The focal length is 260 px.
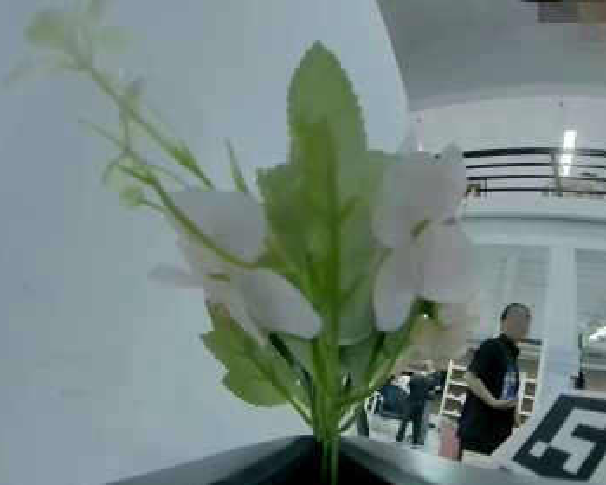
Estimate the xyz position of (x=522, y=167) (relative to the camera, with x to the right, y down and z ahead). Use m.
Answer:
(2.604, -1.051, 2.624)

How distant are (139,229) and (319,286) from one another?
24.5 cm

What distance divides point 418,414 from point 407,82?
5751 mm

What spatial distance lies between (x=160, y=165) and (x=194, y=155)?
47mm

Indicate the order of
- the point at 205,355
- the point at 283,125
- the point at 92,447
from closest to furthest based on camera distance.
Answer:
the point at 92,447 → the point at 205,355 → the point at 283,125

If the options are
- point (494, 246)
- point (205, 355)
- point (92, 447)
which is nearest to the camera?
point (92, 447)

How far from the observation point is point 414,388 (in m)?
4.144

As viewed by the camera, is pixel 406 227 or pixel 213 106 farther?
pixel 213 106

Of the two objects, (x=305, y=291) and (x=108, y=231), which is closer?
(x=305, y=291)

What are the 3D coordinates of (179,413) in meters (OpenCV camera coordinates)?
(-0.156, 0.200, 0.255)

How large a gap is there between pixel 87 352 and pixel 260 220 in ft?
0.805

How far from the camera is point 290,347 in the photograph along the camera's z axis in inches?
3.51

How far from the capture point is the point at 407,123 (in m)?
0.991

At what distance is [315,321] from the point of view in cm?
8.5

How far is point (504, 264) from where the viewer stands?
257.6 centimetres

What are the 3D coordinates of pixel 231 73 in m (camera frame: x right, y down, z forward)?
(-0.102, -0.246, 0.355)

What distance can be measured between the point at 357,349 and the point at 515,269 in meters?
3.545

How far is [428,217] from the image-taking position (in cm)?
8.6

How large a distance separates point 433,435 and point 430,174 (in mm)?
5824

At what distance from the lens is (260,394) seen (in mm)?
95

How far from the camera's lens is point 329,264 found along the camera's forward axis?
0.088 m

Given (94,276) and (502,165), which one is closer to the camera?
(94,276)

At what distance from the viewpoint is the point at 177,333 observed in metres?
0.273
